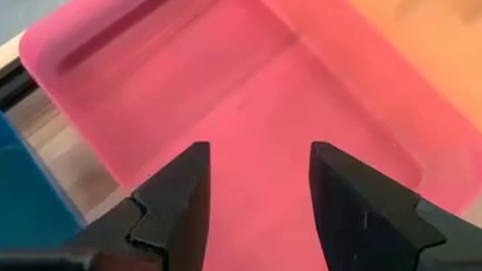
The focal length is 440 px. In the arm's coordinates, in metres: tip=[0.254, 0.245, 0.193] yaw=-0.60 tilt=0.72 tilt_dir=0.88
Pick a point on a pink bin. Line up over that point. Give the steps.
Pink bin: pixel (214, 50)
Spot straight below the gripper: (220, 222)
Gap right in the image ~ -0.005 m
Gap up in the image ~ 0.128 m
Image right, in the arm's axes = (cos(yaw), sin(yaw)) = (cos(-0.60), sin(-0.60)) = (0.825, -0.565)
Image up, in the arm's axes = (-sin(yaw), cos(yaw)) = (0.565, 0.825)
Move = gap right * image right + gap up * image up = -0.005 * (0.825, -0.565) + 0.128 * (0.565, 0.825) = (0.068, 0.108) m
Goal = tip + move = (0.254, 0.245) + (0.068, 0.108) = (0.322, 0.353) m
Distance to move = sqrt(0.068**2 + 0.108**2) = 0.128 m
Lined up before moving (within 0.02 m)? 0.128 >= 0.02, so no
